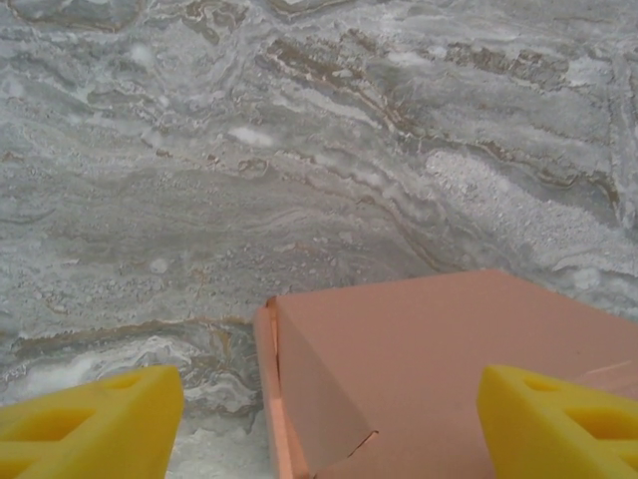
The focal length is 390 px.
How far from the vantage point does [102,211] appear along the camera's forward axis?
25.9 centimetres

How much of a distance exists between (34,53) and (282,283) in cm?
25.5

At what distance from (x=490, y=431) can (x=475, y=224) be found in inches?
8.99

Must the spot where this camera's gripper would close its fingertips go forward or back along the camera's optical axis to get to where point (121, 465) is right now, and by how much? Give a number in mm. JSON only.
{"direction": "back", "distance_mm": 24}

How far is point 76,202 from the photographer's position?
25.8 centimetres

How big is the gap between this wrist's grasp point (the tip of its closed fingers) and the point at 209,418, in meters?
0.167

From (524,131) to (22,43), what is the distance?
1.322 feet

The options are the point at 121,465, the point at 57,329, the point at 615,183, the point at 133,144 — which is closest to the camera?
the point at 121,465

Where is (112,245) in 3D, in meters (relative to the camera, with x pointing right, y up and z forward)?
(-0.137, -0.004, 0.252)

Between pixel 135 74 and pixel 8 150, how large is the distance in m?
0.101

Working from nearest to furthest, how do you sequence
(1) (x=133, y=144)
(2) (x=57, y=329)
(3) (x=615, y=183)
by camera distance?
(2) (x=57, y=329)
(1) (x=133, y=144)
(3) (x=615, y=183)

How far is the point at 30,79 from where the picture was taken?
0.282 meters

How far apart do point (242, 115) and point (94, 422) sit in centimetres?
26.5

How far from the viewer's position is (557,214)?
0.308 m

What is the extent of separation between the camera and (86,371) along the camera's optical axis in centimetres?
22.7

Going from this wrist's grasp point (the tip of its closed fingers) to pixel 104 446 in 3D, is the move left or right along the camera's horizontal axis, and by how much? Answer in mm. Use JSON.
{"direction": "left", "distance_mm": 37}

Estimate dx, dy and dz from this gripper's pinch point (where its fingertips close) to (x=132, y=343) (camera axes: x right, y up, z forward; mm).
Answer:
(-117, -28, 142)

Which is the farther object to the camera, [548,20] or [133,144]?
[548,20]

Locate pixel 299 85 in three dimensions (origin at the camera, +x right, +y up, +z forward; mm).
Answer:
(-20, 124, 313)

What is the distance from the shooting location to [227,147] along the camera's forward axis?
28.7cm

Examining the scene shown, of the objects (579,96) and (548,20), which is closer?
(579,96)

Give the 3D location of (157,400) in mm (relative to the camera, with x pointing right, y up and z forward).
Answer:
(-35, -34, 82)

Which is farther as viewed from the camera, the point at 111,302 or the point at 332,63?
the point at 332,63

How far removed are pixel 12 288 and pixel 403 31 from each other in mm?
357

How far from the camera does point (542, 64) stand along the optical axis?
1.179 ft

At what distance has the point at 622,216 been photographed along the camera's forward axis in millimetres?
316

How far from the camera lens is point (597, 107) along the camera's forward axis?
35.1 cm
